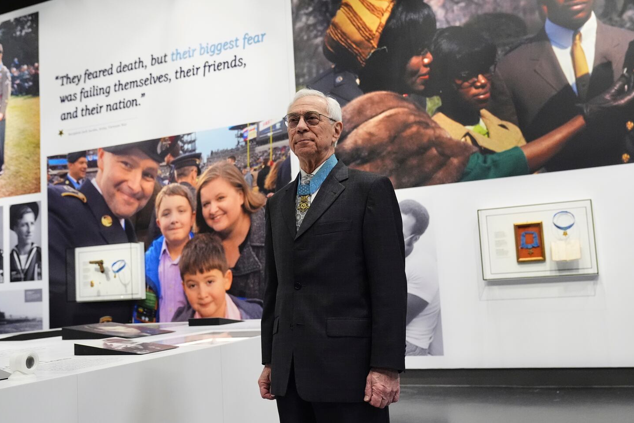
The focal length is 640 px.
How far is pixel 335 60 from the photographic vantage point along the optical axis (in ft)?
21.4

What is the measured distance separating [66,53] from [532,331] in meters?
6.42

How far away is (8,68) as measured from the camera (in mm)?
8344

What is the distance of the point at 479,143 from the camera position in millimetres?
5923

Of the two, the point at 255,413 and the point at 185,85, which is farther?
the point at 185,85

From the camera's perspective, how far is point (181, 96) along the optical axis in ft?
24.2

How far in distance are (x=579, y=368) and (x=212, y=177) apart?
412 centimetres

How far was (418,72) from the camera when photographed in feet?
20.4

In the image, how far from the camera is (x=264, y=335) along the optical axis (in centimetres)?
229

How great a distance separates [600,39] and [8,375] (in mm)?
5356

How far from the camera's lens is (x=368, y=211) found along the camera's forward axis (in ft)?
6.75

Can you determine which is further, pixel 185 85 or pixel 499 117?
pixel 185 85

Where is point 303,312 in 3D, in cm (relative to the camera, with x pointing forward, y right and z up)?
(205, -4, -32)

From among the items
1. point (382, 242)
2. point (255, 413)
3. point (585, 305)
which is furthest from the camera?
point (585, 305)

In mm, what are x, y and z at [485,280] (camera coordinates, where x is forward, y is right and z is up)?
(5805, 1531, -626)

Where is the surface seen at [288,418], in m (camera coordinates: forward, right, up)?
(2.08, -0.09, -0.68)

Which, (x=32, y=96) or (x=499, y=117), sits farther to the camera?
(x=32, y=96)

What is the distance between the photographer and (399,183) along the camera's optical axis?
243 inches

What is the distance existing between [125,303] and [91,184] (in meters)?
1.53

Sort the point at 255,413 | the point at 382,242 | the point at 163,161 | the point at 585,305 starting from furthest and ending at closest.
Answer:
the point at 163,161, the point at 585,305, the point at 255,413, the point at 382,242

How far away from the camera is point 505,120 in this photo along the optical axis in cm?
586

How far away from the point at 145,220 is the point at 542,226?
4.35m

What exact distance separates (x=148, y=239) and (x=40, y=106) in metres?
2.48
